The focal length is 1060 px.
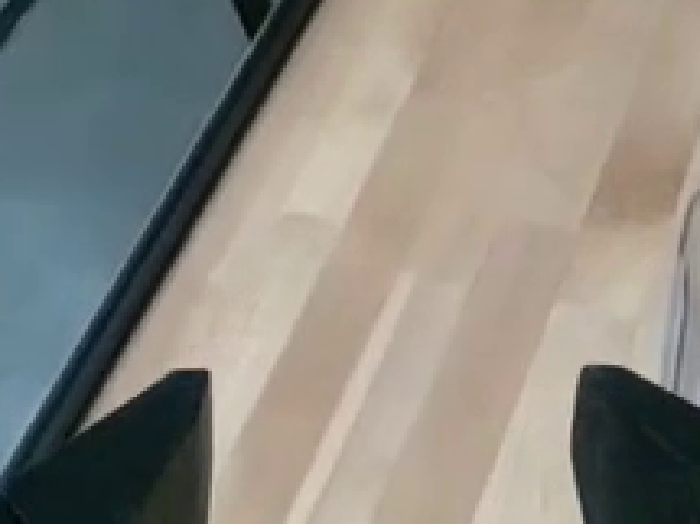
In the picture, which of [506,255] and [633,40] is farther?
[633,40]

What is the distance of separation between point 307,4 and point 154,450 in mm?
750

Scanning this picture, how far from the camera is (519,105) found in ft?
2.359

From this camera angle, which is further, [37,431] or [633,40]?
[633,40]

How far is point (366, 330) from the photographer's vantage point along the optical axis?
2.098ft

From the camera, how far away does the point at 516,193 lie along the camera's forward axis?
0.677m

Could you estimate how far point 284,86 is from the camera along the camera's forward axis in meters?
0.772

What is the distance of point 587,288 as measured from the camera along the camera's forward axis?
628 millimetres

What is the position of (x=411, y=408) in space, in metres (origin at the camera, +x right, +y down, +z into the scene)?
(0.034, 0.083, 0.605)

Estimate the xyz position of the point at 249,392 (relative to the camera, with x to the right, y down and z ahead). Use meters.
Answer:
(-0.062, 0.078, 0.631)

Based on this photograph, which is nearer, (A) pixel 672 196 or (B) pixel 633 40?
(A) pixel 672 196

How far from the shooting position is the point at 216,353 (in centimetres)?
65.1

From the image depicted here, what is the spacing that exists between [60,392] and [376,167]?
0.252 meters

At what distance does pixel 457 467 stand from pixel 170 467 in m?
0.509

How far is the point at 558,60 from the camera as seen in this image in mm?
735

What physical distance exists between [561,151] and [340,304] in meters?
0.175

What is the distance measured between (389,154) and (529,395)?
0.667 feet

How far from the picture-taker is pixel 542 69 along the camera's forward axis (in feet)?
2.404

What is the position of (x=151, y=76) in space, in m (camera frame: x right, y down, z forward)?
(-0.396, -0.366, 2.058)

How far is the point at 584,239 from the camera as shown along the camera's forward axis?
64.7cm

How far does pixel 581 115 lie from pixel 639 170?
60 millimetres
